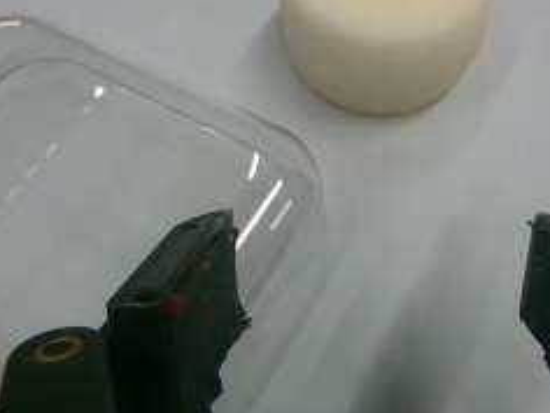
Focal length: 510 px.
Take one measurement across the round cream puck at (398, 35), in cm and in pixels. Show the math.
Actual size ≈ 6.0 cm
Edge pixels: (283, 35), (483, 35)
Size in pixels = 483 - 283 = 200 px
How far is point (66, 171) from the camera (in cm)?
16.6
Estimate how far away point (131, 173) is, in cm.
16.5
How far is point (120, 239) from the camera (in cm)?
15.6
